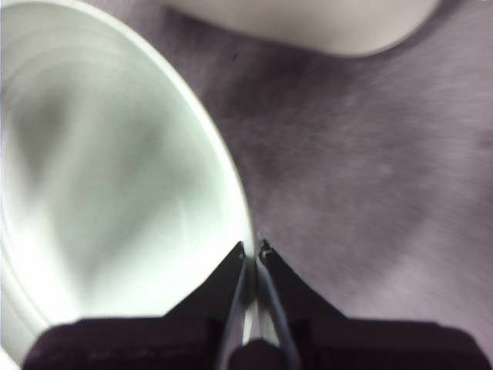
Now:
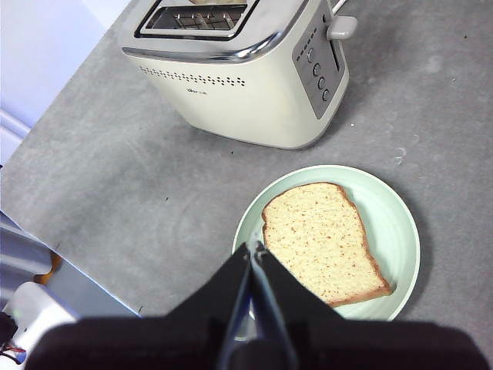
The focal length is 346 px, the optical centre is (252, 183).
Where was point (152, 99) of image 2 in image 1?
out of view
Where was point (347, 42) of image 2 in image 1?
out of view
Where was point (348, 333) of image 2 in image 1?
on the gripper
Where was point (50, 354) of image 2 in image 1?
on the gripper
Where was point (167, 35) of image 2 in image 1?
out of view
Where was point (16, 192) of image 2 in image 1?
out of view
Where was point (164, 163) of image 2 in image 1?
hidden
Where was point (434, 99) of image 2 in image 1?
out of view
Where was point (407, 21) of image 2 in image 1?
out of view
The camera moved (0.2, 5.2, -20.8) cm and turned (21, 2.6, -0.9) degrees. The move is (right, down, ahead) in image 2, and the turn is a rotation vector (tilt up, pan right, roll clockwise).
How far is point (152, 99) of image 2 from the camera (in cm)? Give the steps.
Match in image 1: out of view, so can't triangulate
Depth by eye ~ 67.4 cm
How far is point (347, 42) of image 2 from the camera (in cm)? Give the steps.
Match in image 1: out of view, so can't triangulate
Depth by eye ~ 53.9 cm
